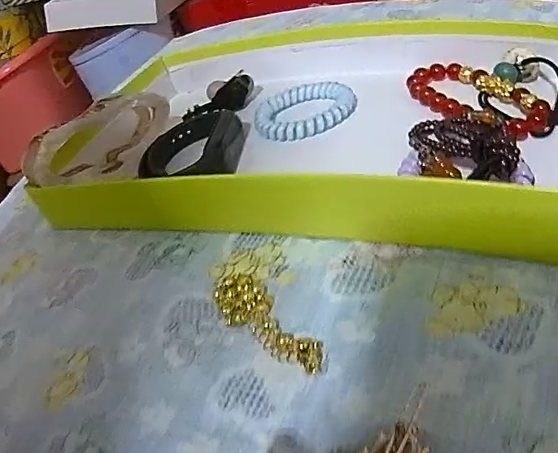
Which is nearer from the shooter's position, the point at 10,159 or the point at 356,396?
the point at 356,396

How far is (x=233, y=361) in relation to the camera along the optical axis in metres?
0.164

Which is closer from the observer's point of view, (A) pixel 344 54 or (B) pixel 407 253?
(B) pixel 407 253

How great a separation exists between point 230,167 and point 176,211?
39 mm

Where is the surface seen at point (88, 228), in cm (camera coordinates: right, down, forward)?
(-10.5, -0.3, 26.4)

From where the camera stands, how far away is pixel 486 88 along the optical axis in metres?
0.236

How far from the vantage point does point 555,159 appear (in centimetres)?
19.0

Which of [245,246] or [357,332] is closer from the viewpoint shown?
[357,332]

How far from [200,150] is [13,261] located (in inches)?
5.20

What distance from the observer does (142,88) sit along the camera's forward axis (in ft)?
1.133

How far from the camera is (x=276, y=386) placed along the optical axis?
150 mm

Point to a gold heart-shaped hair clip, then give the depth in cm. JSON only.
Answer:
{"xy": [245, 302], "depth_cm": 18.2}

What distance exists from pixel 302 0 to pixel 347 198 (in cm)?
71.9

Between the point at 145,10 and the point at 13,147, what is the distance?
36.7cm

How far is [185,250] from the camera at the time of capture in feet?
0.719

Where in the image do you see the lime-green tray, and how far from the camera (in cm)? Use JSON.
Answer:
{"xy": [319, 214], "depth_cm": 18.5}

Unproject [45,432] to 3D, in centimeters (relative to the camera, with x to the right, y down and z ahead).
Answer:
(-9.4, 7.4, 16.9)

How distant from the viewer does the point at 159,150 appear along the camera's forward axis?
277 mm

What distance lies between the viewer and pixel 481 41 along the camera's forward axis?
0.821 feet
